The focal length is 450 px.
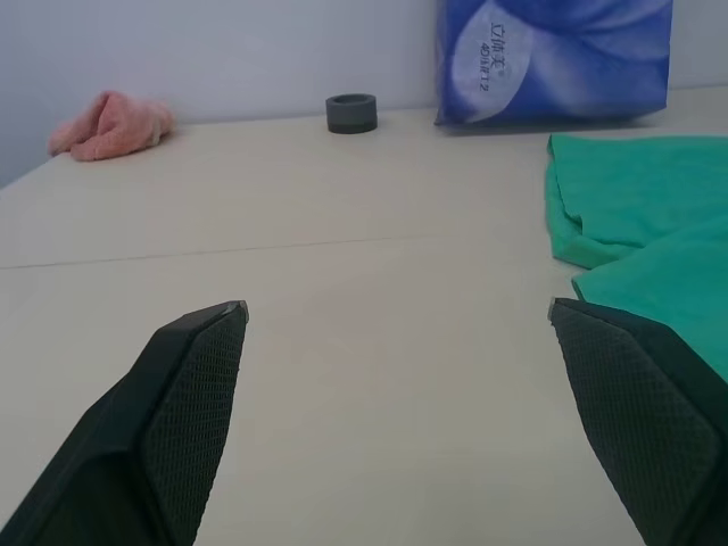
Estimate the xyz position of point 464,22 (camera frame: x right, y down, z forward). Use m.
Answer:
(0.110, -0.279, 0.494)

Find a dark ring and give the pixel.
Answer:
[349, 110]

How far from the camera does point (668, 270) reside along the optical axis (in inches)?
9.44

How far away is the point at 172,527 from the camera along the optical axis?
6.4cm

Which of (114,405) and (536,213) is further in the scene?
(536,213)

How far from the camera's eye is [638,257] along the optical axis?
0.247m

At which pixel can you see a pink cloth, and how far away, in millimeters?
(110,123), 542 millimeters

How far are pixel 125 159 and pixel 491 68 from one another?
1.423ft

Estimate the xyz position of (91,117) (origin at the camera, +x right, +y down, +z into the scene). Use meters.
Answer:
(-0.344, -0.197, 0.559)

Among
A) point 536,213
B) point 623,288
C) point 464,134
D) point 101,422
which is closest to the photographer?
point 101,422

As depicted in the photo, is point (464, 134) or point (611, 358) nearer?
point (611, 358)

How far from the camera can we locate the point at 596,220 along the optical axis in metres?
0.302

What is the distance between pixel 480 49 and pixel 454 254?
32.2 centimetres

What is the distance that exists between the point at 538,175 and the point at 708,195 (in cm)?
12.5

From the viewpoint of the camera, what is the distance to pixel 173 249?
1.051 ft

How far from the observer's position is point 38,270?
308mm

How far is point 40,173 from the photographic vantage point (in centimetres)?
50.5

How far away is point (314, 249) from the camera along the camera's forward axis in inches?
12.08
